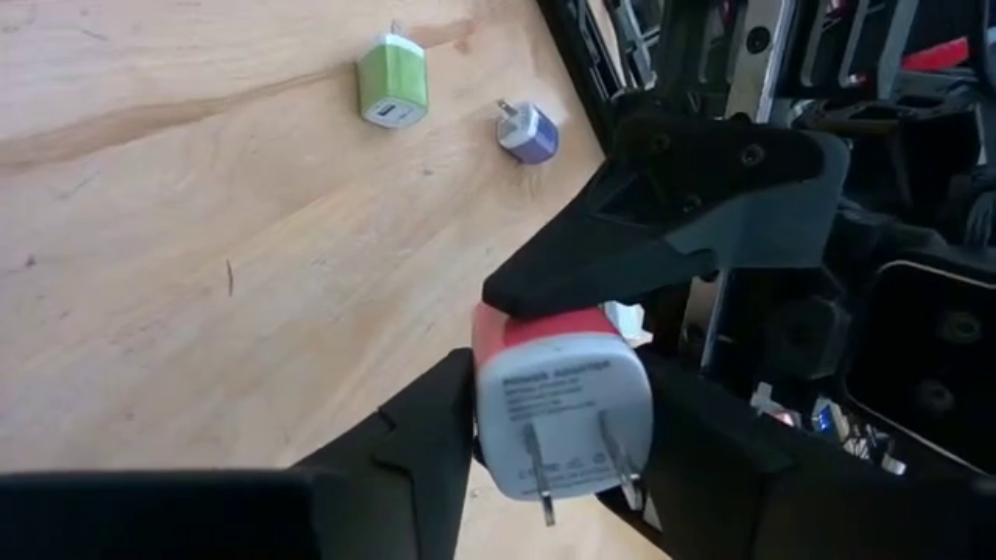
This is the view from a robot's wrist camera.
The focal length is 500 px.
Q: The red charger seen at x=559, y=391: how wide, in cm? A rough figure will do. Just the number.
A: 3
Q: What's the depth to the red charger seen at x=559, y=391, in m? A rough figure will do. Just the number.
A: 0.09
